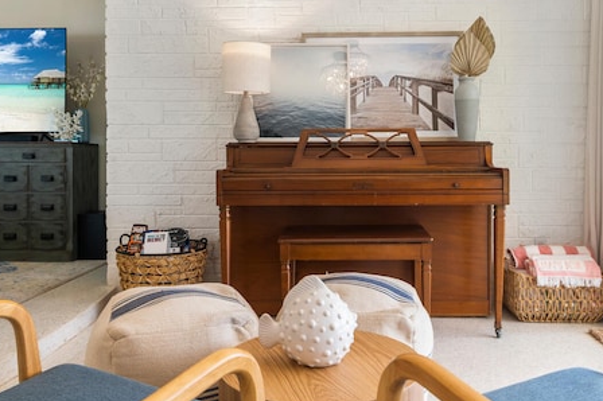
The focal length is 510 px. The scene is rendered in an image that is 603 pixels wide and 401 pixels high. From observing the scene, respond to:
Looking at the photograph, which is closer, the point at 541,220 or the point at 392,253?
the point at 392,253

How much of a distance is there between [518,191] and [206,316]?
7.35ft

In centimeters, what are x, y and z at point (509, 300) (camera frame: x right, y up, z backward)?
(119, -57, -288)

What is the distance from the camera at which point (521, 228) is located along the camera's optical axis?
3.07 m

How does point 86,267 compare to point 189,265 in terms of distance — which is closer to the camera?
point 189,265

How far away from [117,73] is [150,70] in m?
0.20

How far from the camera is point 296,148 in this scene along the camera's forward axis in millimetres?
2777

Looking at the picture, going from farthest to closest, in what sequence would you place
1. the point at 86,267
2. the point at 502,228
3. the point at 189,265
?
the point at 86,267, the point at 189,265, the point at 502,228

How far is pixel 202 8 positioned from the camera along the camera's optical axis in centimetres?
315

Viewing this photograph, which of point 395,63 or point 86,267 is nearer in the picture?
point 395,63

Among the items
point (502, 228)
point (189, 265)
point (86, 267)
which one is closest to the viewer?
point (502, 228)

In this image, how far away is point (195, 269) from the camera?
2.98m

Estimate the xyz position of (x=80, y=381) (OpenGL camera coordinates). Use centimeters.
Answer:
(-44, -36, -105)

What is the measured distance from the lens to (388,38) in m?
3.06

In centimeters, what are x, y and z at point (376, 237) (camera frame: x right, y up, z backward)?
(37, -18, -255)

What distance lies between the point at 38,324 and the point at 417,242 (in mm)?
1865

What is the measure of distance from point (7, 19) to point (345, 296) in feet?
14.0

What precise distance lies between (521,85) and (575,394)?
97.7 inches

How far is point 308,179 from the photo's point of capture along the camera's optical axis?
2534 millimetres

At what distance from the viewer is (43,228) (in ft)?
13.1

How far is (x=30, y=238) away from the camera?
4.00 metres

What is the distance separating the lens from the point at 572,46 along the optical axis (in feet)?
9.81

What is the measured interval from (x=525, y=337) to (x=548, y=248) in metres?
0.58
